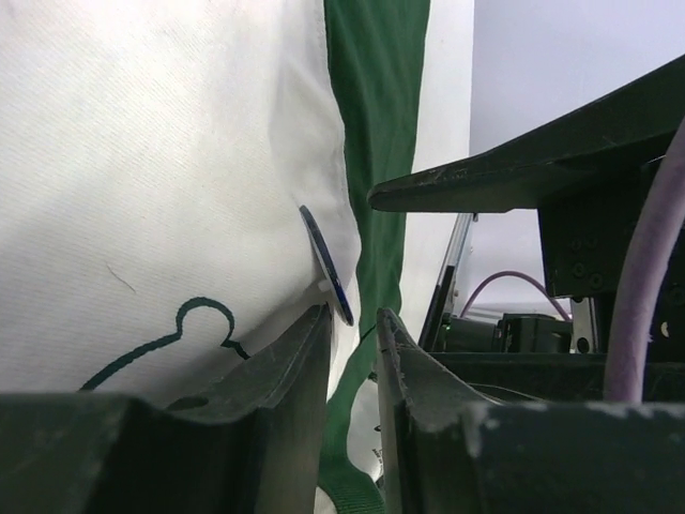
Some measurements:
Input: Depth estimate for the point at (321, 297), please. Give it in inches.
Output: about 7.2 inches
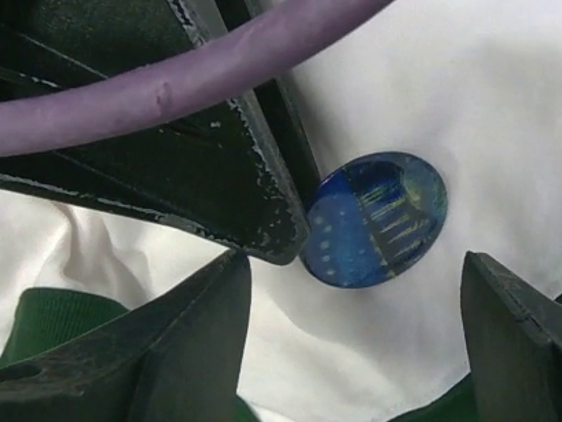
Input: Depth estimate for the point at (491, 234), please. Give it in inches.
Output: about 6.4 inches
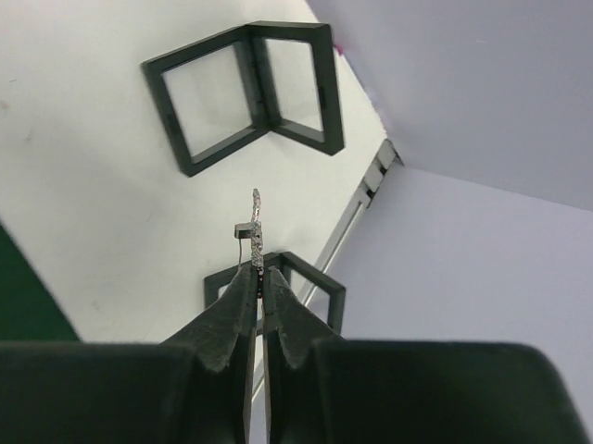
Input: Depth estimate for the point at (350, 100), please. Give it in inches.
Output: about 13.5 inches
